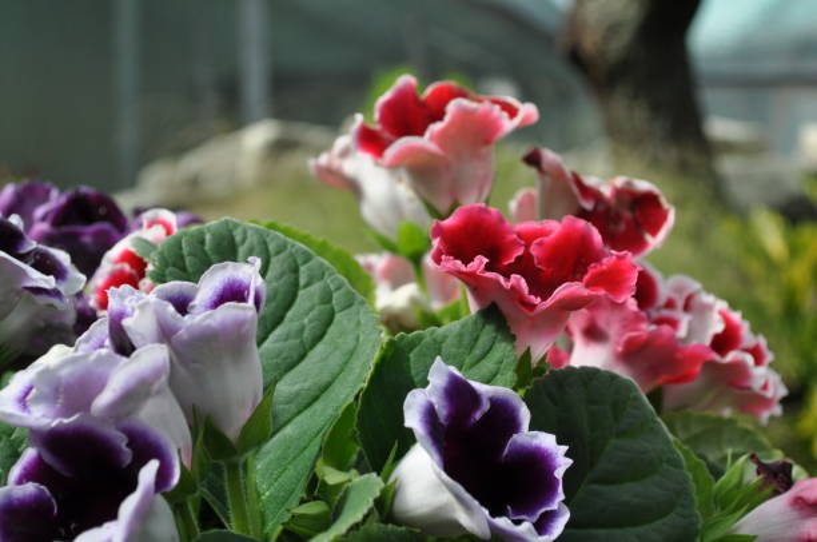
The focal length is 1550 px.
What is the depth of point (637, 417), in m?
0.555
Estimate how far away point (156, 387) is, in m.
0.491
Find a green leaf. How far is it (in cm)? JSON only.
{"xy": [290, 345], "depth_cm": 59.0}
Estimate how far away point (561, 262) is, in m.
0.591
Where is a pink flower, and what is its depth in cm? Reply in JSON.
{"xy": [530, 268], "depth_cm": 59.7}
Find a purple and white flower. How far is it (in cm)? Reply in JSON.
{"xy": [198, 338], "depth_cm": 50.5}
